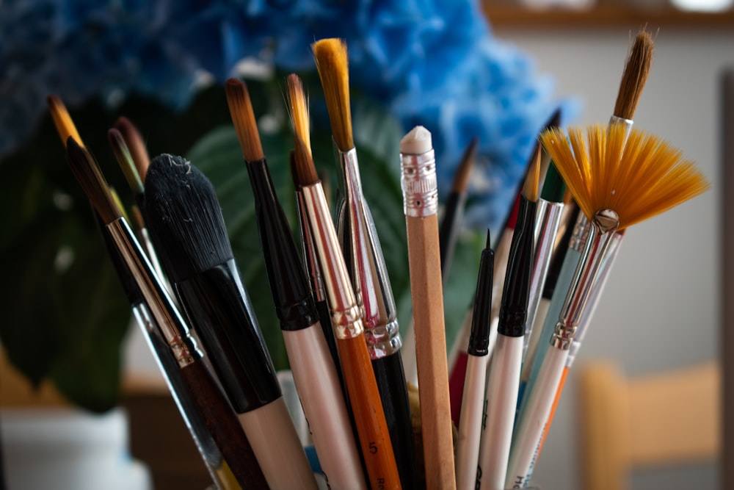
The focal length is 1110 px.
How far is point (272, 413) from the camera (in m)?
0.273
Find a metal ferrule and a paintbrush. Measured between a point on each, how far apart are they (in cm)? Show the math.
Metal ferrule: pixel (368, 264), depth ≈ 27.0 cm
Paintbrush: pixel (580, 228), depth ≈ 29.1 cm
Offset in the image plane ≈ 5.6 cm
Depth offset = 29.1 − 27.0 = 2.1 cm
Straight-line distance = √(offset in the image plane² + depth offset²) = √(5.6² + 2.1²) = 6.0 cm
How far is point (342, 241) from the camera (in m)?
0.272
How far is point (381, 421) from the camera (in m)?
0.270
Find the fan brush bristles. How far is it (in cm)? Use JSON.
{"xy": [622, 171], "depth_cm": 26.9}
